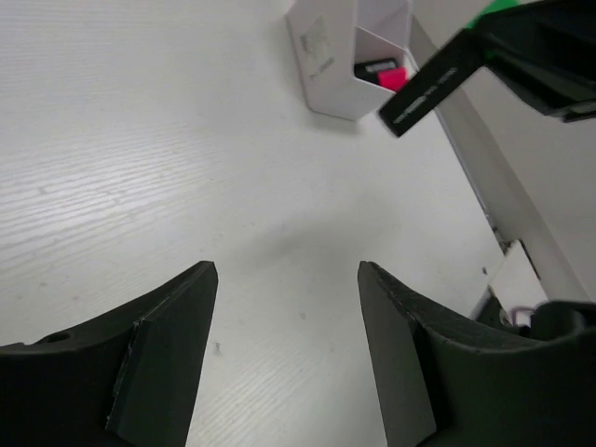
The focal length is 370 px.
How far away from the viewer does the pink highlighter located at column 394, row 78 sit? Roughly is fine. approximately 16in
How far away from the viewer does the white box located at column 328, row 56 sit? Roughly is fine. approximately 16in
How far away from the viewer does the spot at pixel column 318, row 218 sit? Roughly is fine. approximately 15in
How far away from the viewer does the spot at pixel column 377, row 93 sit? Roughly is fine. approximately 16in
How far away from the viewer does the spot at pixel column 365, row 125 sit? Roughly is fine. approximately 20in
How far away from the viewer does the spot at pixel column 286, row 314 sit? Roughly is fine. approximately 13in
